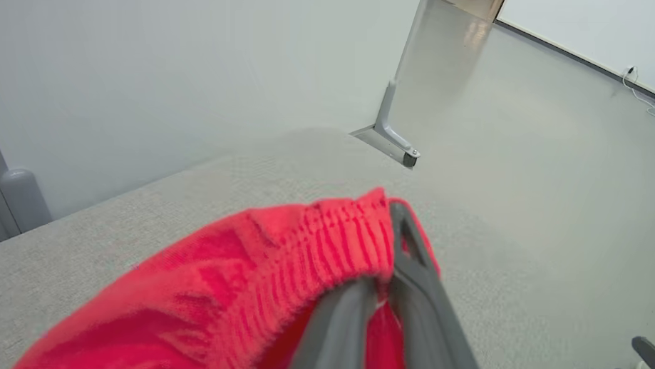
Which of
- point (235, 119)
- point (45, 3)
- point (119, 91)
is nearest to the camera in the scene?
point (45, 3)

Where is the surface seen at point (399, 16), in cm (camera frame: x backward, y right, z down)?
(-99.1, 20.8, -48.3)

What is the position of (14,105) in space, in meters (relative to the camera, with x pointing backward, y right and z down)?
(-0.494, -0.416, -0.105)

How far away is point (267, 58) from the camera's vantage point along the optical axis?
75.0 centimetres

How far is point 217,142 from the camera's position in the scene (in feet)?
2.56

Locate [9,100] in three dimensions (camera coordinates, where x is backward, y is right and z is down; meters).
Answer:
(-0.487, -0.417, -0.110)

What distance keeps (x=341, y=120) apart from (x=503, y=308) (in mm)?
796

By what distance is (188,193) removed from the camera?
42.5cm

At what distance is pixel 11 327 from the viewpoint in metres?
0.26

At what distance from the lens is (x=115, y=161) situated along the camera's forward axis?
0.64 m

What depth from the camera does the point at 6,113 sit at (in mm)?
492

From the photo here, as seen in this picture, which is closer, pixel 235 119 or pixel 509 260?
pixel 509 260

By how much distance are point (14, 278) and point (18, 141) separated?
316 mm

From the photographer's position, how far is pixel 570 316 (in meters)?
0.40

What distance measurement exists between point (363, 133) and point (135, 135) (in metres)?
0.75

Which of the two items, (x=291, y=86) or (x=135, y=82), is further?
(x=291, y=86)

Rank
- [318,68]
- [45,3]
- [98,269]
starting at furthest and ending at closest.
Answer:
[318,68], [45,3], [98,269]

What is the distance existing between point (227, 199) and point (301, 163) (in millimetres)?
137

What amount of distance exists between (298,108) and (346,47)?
203 mm

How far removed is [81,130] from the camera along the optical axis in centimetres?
57.3

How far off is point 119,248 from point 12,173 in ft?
1.11

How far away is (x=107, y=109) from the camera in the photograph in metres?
0.58

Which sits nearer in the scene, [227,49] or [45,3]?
[45,3]
